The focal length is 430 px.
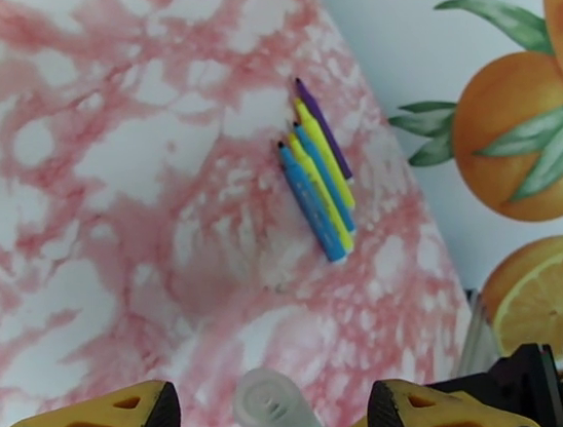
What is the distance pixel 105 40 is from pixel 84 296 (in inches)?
6.99

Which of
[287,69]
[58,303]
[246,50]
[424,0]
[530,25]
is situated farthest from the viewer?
[424,0]

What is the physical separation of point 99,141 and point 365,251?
0.969 ft

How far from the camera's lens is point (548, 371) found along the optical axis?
0.135 m

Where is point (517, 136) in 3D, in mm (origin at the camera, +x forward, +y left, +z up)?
(573, -353, 111)

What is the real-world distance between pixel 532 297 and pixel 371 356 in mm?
438

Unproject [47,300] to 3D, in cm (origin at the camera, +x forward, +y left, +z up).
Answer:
(20.3, 12.3, -4.8)

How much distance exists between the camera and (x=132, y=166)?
0.269 metres

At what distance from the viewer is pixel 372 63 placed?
639 mm

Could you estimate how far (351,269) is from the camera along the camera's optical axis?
0.423 meters

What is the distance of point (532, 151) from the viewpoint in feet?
1.868

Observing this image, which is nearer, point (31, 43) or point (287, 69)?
point (31, 43)

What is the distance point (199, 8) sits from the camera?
1.191 feet

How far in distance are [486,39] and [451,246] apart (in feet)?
1.137

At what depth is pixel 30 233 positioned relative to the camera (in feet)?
0.673

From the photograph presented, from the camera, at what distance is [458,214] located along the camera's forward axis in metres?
0.674

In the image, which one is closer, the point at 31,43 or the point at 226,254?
the point at 31,43

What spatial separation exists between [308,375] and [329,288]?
84 millimetres

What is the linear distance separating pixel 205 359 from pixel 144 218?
0.099 meters

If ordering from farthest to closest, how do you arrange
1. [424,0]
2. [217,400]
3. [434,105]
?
1. [434,105]
2. [424,0]
3. [217,400]

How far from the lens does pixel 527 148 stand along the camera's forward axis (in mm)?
571

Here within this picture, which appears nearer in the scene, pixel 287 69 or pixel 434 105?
pixel 287 69

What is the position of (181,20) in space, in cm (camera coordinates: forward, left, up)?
(34.0, 8.6, 16.4)
